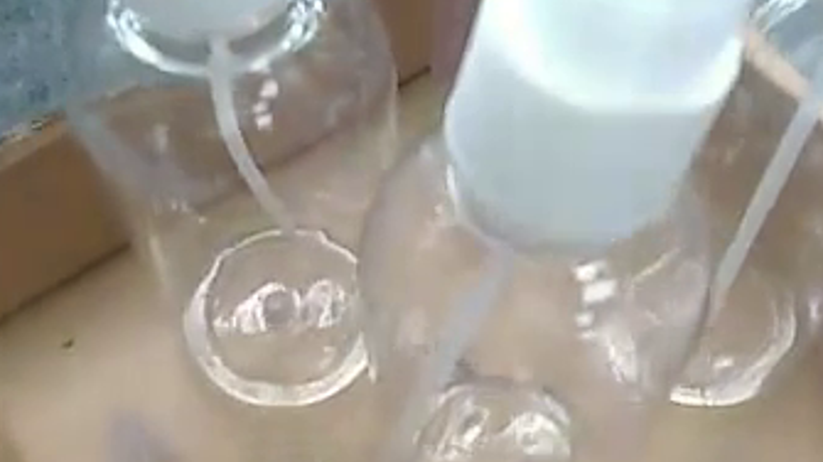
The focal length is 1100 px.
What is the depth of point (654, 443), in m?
0.20
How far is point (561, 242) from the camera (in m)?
0.10
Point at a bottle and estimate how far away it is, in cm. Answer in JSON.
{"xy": [234, 72], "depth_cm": 11.9}
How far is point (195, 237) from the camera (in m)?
0.14
